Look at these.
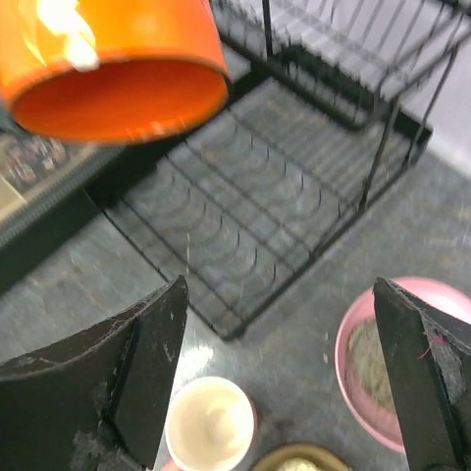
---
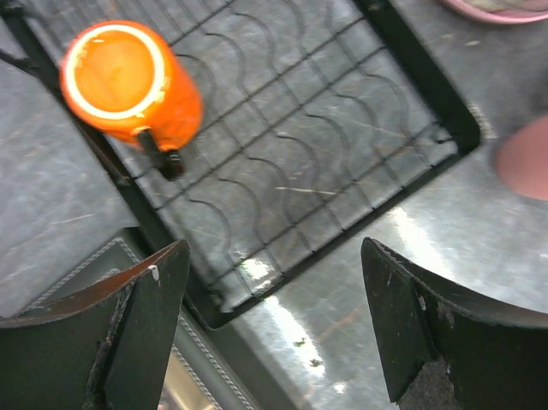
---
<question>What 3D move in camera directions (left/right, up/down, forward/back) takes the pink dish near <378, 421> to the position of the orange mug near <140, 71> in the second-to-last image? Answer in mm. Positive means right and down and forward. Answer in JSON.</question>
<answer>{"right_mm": -173, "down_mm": -285, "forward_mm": -237}</answer>
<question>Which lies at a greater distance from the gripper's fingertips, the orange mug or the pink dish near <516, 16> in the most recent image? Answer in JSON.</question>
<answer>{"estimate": "pink dish"}</answer>
